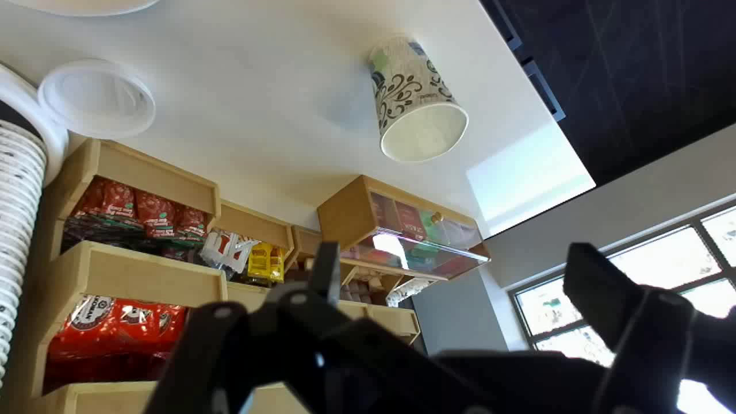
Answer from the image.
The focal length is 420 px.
* **the tea box at x=345, y=209 to pixel x=628, y=330 straight line (m):** 0.6
* **the tea box at x=345, y=209 distance from lens (m):** 0.7
* **pixel x=287, y=301 depth (m):** 0.1
